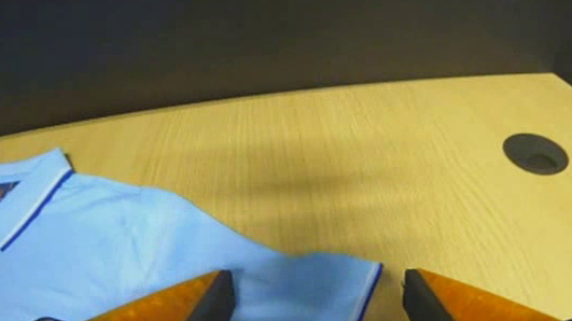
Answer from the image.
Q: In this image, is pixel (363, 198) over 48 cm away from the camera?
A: No.
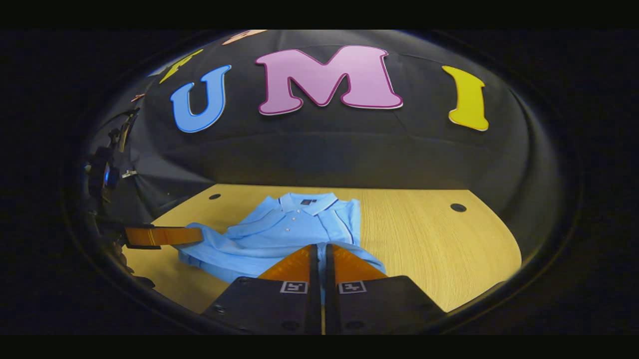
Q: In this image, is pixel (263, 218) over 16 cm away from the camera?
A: Yes.
